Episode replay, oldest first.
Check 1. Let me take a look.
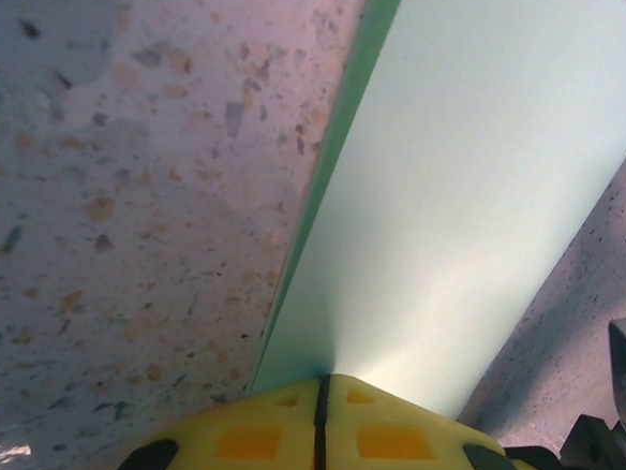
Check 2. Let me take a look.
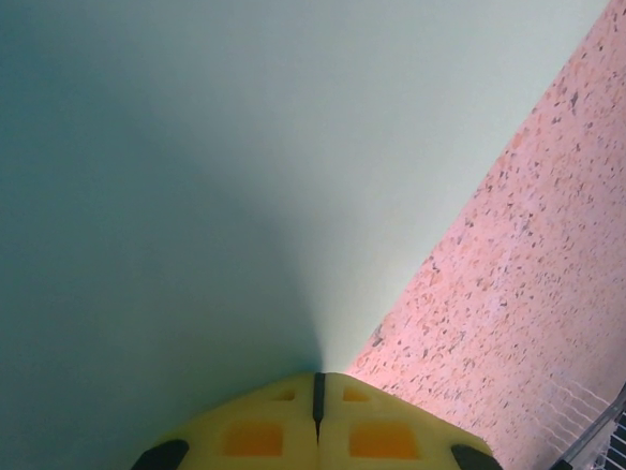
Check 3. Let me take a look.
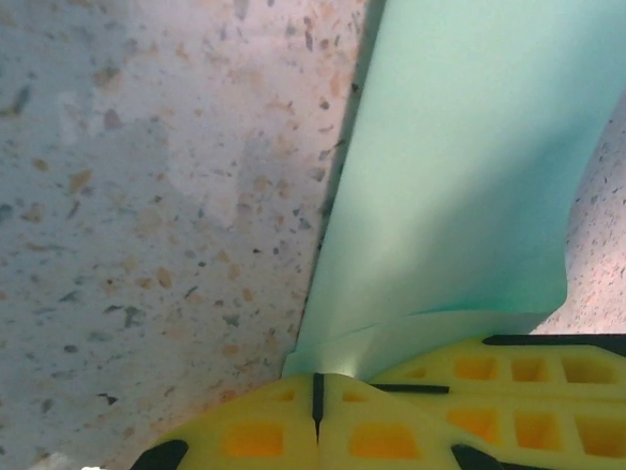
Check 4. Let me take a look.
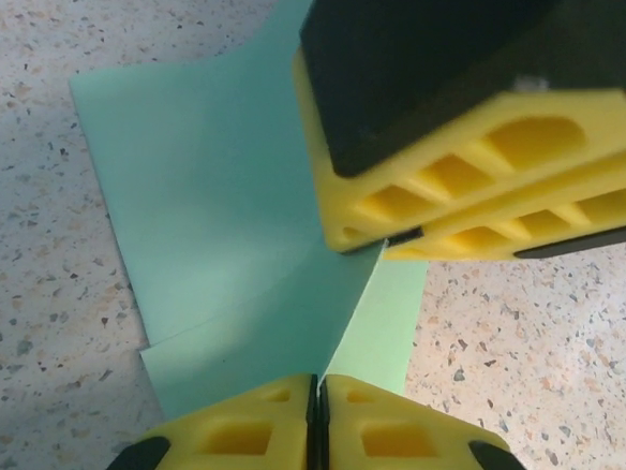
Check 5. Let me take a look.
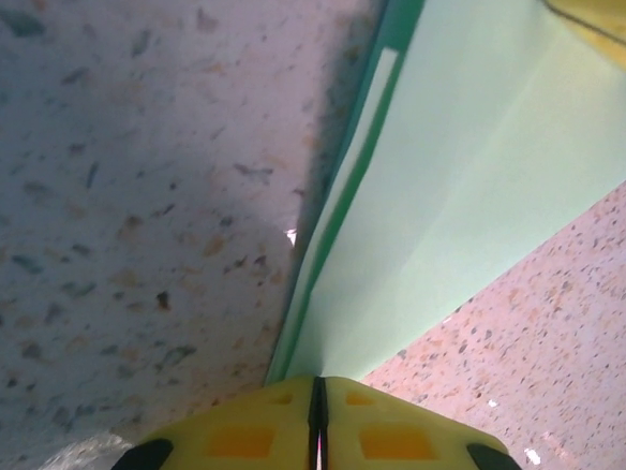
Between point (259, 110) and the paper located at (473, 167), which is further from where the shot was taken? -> The paper located at (473, 167).
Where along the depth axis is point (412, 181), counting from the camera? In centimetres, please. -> 8.5 centimeters.
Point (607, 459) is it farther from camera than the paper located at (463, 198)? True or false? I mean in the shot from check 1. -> True.
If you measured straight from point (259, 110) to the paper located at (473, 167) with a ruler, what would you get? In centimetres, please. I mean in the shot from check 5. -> 5.1 centimeters.
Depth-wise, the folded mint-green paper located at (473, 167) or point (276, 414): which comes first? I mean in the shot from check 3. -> Point (276, 414).
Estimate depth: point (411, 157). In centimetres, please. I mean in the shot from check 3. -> 8.2 centimeters.
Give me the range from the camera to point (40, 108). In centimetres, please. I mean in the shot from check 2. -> 4.5 centimeters.
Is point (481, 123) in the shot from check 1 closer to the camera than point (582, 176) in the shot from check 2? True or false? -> True.
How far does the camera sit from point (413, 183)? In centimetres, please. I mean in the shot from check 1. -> 8.0 centimeters.
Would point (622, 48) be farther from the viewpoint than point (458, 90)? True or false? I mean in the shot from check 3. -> True.
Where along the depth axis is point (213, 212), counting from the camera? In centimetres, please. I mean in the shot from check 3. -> 6.4 centimeters.
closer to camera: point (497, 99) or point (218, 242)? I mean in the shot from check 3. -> Point (218, 242).
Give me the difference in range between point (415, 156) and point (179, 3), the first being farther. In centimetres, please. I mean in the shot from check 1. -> 3.2 centimeters.
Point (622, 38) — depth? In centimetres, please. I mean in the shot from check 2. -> 12.0 centimeters.
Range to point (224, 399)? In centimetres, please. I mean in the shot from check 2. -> 7.9 centimeters.
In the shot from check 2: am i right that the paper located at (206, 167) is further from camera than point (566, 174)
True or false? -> False.
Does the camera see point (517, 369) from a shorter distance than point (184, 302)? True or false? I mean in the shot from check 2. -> False.
